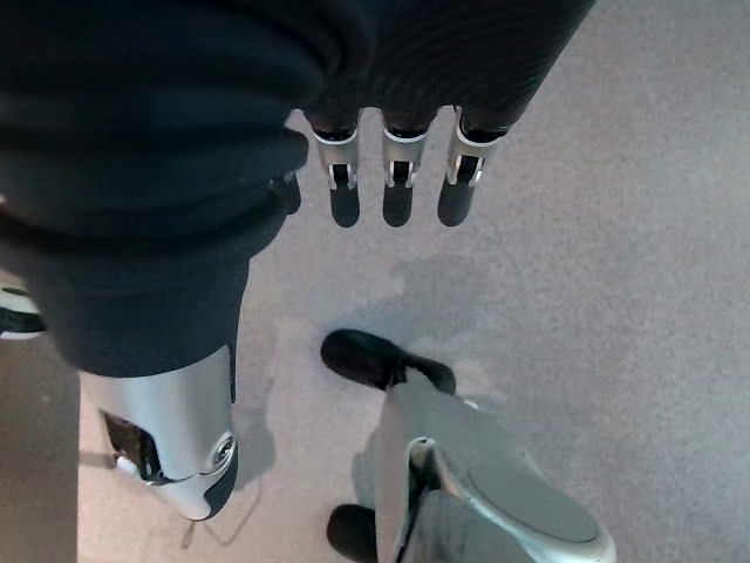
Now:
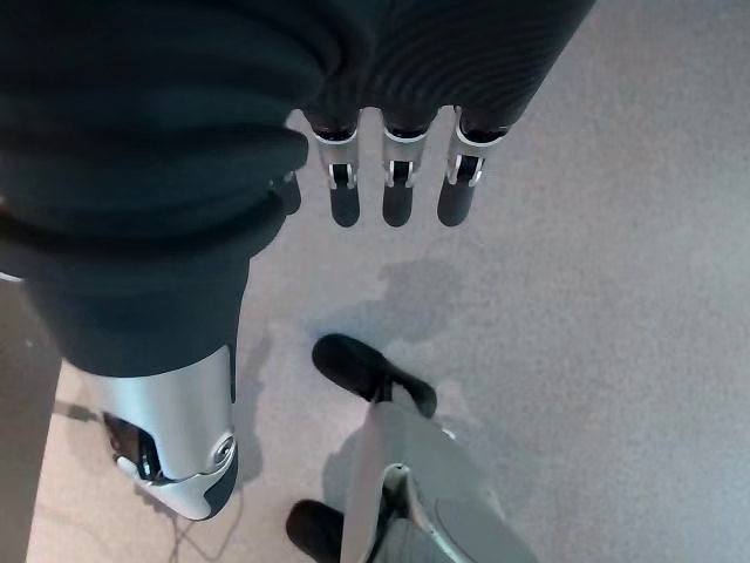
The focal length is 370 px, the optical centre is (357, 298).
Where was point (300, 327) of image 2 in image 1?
[304, 331]
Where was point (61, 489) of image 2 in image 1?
[100, 537]
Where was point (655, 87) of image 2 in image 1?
[615, 17]
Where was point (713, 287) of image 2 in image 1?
[718, 208]
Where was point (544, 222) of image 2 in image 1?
[529, 176]
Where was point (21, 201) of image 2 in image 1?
on the gripper
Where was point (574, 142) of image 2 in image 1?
[544, 89]
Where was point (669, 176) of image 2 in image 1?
[649, 103]
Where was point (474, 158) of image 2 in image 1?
on the gripper
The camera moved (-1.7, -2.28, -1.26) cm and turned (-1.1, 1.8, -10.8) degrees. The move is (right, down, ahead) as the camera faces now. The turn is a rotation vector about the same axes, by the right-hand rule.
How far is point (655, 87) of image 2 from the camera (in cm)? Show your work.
Same point in image 1: (615, 17)
Lens distortion: small
Corrected for the turn = (615, 17) rotated by (1.1, -1.8, 10.8) degrees = (649, 64)
Disparity in y = 64 - 87 = -23 px
Pixels from centre = 64 - 298 = -234 px
Depth = (focal length * move down - pixels from centre * move ahead) / disparity = (370 * (-2.28) - (-234) * (-1.26)) / (-23) = (-843.6 - 294.84) / (-23) = -1138.44 / (-23) = 49.5 cm
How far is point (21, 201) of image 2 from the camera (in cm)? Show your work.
Same point in image 1: it moves with the camera, so can't triangulate
Depth ~ 6.1 cm
